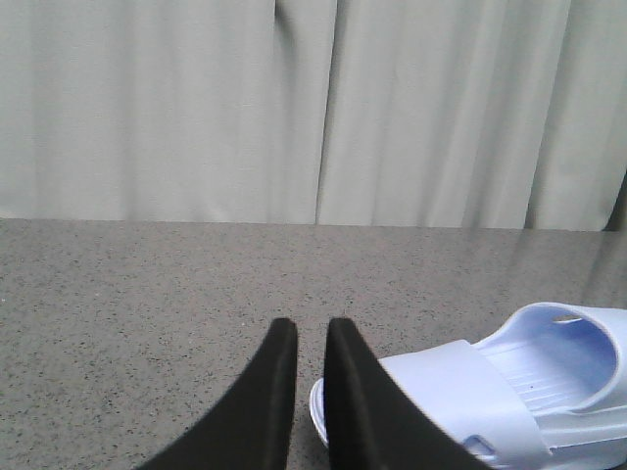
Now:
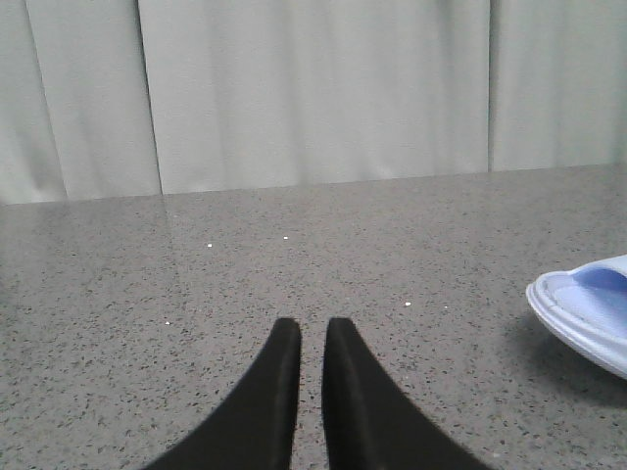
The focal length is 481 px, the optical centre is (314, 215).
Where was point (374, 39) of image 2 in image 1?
[219, 88]
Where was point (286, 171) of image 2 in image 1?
[112, 205]
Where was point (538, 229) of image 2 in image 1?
[343, 298]
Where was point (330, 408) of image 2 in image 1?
on the gripper
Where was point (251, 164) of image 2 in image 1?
[70, 195]
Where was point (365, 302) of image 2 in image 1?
[168, 385]
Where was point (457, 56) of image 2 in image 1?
[295, 117]
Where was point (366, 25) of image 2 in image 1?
[212, 73]
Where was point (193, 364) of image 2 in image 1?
out of view
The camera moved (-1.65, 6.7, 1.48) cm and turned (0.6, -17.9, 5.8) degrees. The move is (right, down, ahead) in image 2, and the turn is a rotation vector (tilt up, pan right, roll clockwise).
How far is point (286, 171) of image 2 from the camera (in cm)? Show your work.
Match in image 1: (112, 205)
Lens distortion: small
Corrected for the turn = (112, 205) rotated by (-0.6, 17.9, -5.8) degrees = (273, 222)
Disparity in y = 222 - 171 = 51 px
Pixels from centre = 222 - 215 = 7 px
Depth = (focal length * move down - pixels from centre * move ahead) / disparity = (481 * 6.7 - 7 * 1.48) / 51 = (3222.7 - 10.36) / 51 = 3212.34 / 51 = 63.0 cm
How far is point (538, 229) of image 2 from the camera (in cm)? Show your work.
Match in image 1: (343, 298)
Lens distortion: small
Corrected for the turn = (343, 298) rotated by (-0.6, 17.9, -5.8) degrees = (511, 298)
Disparity in y = 298 - 229 = 69 px
Pixels from centre = 298 - 215 = 83 px
Depth = (focal length * move down - pixels from centre * move ahead) / disparity = (481 * 6.7 - 83 * 1.48) / 69 = (3222.7 - 122.84) / 69 = 3099.86 / 69 = 44.9 cm
